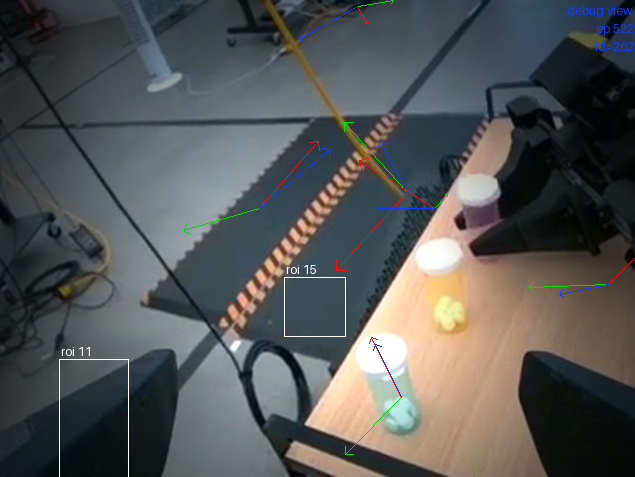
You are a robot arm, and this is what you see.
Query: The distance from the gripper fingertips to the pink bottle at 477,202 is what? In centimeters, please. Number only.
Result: 29.2
